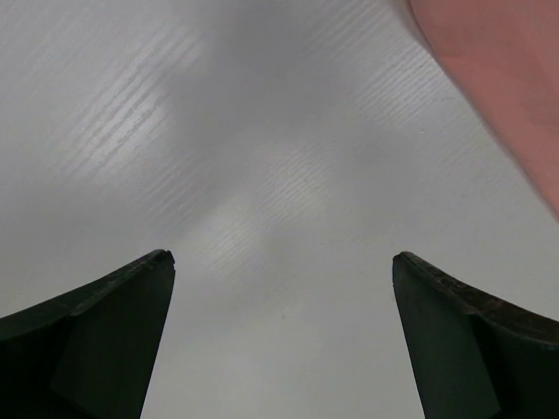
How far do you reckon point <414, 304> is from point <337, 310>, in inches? 6.6 in.
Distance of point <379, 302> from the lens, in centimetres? 28.6 cm.
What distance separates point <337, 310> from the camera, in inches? 11.2 in.
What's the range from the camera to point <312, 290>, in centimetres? 27.3 cm.
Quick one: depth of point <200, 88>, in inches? 8.4 in.
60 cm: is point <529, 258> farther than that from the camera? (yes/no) No.
